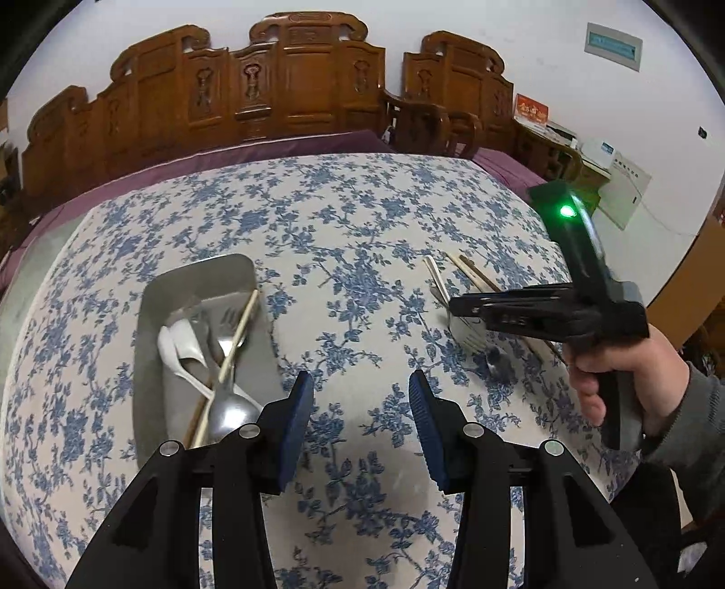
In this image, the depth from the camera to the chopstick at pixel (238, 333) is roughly 9 inches.
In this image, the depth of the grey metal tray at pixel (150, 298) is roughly 9 inches.
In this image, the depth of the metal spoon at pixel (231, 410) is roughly 7 inches.
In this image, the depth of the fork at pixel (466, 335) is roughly 11 inches.
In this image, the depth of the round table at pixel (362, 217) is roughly 16 inches.
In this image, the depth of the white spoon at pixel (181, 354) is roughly 8 inches.
